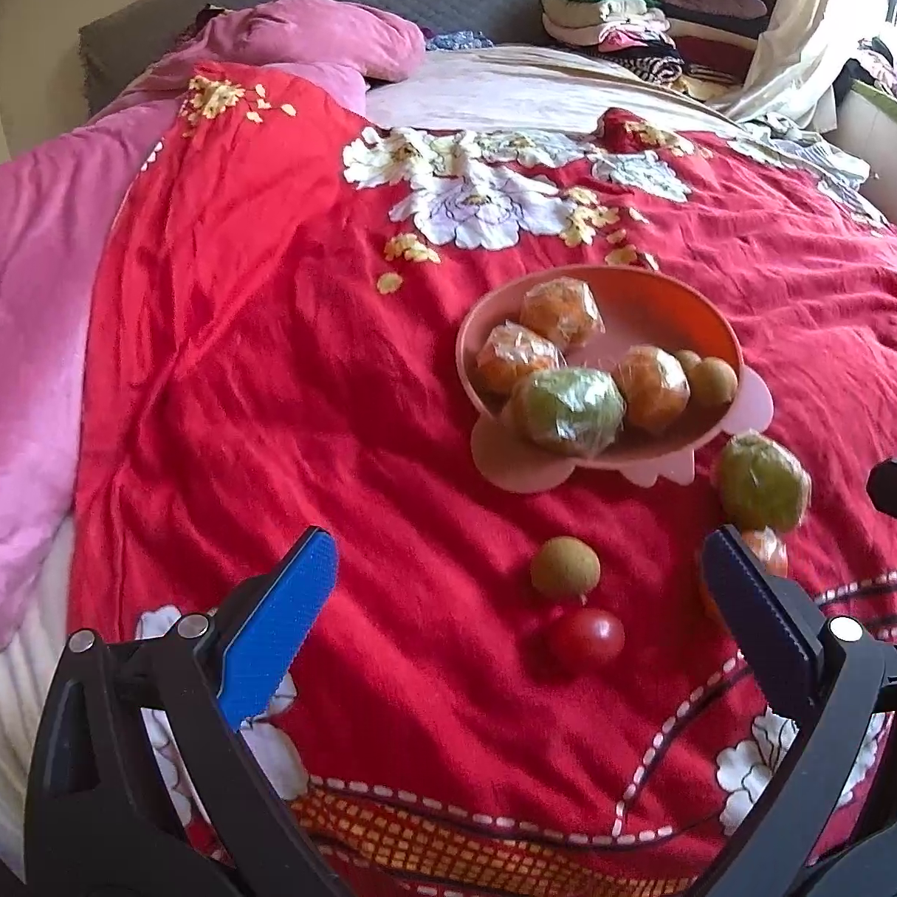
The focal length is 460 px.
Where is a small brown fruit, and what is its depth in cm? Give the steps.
Pixel: (565, 566)
Opposite edges: (547, 598), (584, 543)
Apparent span = √((584 - 547)² + (598 - 543)²) = 66 px
True span ≈ 2.5 cm
Depth = focal length × true span / apparent span = 460 × 2.5 / 66 = 17.4 cm
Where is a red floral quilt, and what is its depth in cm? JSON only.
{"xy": [296, 381], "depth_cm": 22.8}
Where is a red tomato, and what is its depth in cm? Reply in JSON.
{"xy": [587, 636], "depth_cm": 14.9}
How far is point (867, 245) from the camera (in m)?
0.356
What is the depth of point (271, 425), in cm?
21.3
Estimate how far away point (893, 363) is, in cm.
25.2
